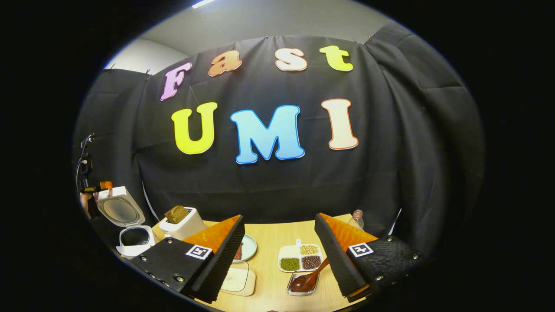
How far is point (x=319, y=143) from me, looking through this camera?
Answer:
I'd estimate 67.1cm.
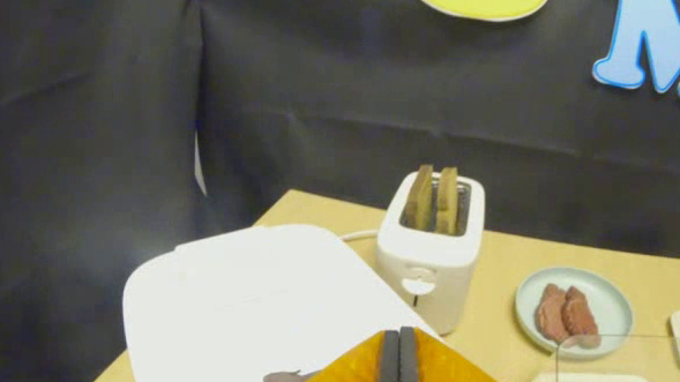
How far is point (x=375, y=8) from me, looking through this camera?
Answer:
I'd estimate 67.7cm.
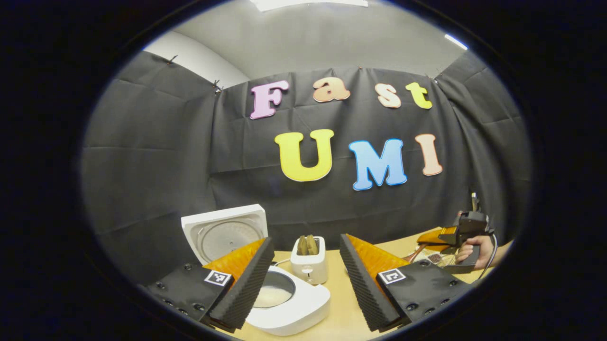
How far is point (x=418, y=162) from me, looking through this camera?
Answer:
I'd estimate 77.4cm.
